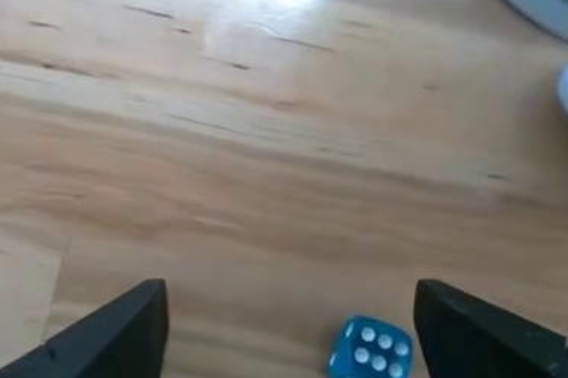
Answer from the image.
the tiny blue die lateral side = right
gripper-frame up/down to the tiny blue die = 0.012 m down
